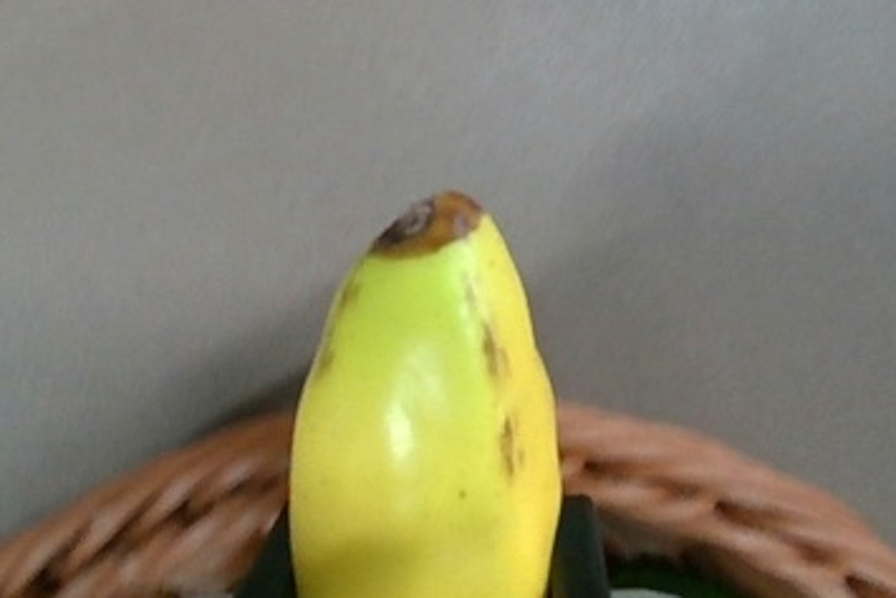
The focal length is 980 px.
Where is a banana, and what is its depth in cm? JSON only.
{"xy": [425, 478], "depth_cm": 12.0}
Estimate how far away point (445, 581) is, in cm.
12.1
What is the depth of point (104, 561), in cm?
17.2
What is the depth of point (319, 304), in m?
0.230
